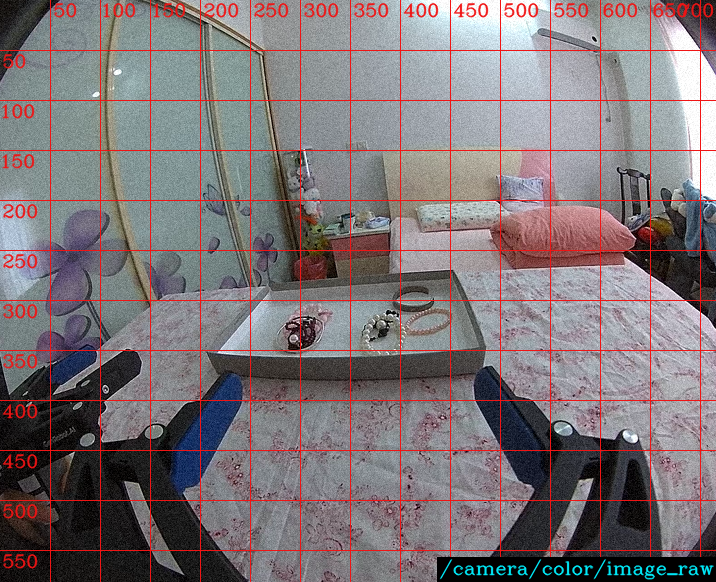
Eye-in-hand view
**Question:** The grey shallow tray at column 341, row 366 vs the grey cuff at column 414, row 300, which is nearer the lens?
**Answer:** The grey shallow tray

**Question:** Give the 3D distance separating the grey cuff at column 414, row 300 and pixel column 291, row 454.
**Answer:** 0.29 m

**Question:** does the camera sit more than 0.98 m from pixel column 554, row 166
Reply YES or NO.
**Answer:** YES

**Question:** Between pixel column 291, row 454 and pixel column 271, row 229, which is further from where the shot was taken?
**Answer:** Pixel column 271, row 229

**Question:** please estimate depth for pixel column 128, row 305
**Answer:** 0.78 m

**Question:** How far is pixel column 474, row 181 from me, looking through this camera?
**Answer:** 1.98 m

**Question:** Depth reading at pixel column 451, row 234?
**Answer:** 1.69 m

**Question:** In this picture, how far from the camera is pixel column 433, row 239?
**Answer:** 1.65 m

